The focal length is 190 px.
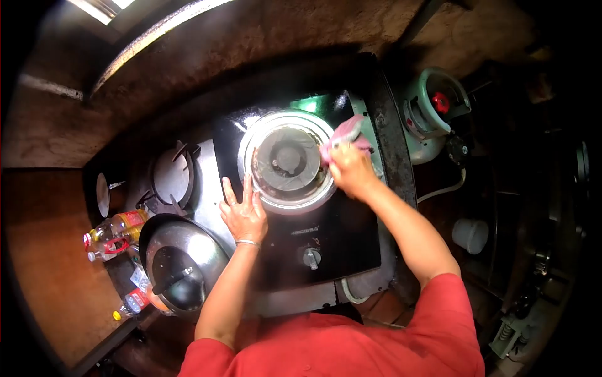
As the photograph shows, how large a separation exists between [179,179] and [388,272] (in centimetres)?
71.2

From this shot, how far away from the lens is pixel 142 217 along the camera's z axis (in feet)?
1.654

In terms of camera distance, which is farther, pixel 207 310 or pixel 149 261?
pixel 149 261

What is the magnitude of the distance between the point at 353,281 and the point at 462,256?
1.377 m

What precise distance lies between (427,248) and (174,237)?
55.9 cm

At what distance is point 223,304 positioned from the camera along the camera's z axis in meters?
0.285

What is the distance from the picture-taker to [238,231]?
398mm

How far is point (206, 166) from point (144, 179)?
261 mm

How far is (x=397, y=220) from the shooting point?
0.300m

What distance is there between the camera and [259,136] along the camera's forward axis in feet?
1.379

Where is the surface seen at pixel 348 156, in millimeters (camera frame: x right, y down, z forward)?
(101, -58, 338)

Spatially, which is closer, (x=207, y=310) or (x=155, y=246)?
(x=207, y=310)

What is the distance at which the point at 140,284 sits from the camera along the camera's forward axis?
481mm

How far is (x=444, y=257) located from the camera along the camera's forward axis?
0.237m

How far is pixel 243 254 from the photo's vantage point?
37.3cm

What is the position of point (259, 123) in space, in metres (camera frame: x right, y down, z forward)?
(-0.078, -0.147, 0.417)

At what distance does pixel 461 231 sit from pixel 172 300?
5.128 ft

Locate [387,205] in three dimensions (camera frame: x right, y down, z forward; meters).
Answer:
(0.167, 0.030, 0.315)

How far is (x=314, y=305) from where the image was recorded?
1.724ft

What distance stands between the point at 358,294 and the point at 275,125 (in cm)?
54.8
